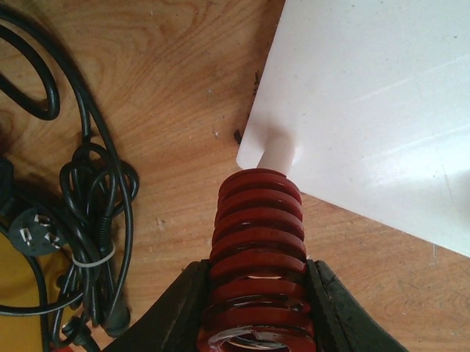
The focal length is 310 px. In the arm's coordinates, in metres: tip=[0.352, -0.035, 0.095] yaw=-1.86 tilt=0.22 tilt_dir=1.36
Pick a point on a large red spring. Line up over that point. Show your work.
Large red spring: at (258, 308)
Spot straight below the gripper: (257, 275)
Error right in the picture ~ 0.005 m
Error up in the picture ~ 0.010 m, ignoring height (the point only appears below the landing spot because of the viewpoint)
Picture right, in the arm's axes = (cos(yaw), sin(yaw)) = (cos(-1.86), sin(-1.86)) = (-0.285, -0.958)
Picture up, in the arm's axes = (-sin(yaw), cos(yaw)) = (0.958, -0.285)
Move = error right * picture right + error up * picture up = 0.005 * (-0.285, -0.958) + 0.010 * (0.958, -0.285) = (0.008, -0.008) m
Target = tip + move = (0.352, -0.035) + (0.008, -0.008) = (0.360, -0.043) m
Distance to move = sqrt(0.008**2 + (-0.008)**2) = 0.011 m
Already lined up (within 0.02 m)? 0.011 < 0.02, so yes
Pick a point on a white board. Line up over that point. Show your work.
White board: at (379, 85)
Spot straight below the gripper: (257, 275)
Error right in the picture ~ 0.037 m
Error up in the picture ~ 0.047 m
Picture right, in the arm's axes = (cos(yaw), sin(yaw)) = (cos(-1.86), sin(-1.86)) = (-0.285, -0.958)
Picture up, in the arm's axes = (-sin(yaw), cos(yaw)) = (0.958, -0.285)
Move = error right * picture right + error up * picture up = 0.037 * (-0.285, -0.958) + 0.047 * (0.958, -0.285) = (0.034, -0.049) m
Target = tip + move = (0.352, -0.035) + (0.034, -0.049) = (0.386, -0.084) m
Distance to move = sqrt(0.034**2 + (-0.049)**2) = 0.060 m
Already lined up (within 0.02 m)? 0.060 >= 0.02, so no
